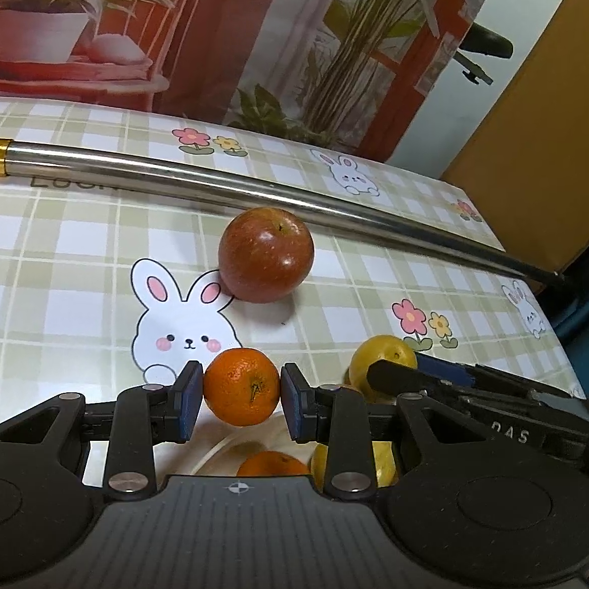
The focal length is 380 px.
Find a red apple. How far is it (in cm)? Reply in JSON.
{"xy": [265, 256], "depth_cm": 22.1}
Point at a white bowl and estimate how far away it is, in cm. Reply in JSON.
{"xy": [216, 448], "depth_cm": 15.8}
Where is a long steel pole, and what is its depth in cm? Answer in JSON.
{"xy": [171, 175], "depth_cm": 27.5}
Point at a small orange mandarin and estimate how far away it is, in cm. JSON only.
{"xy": [241, 388], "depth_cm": 13.1}
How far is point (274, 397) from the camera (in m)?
0.135
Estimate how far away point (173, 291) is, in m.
0.237
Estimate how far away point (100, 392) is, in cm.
18.1
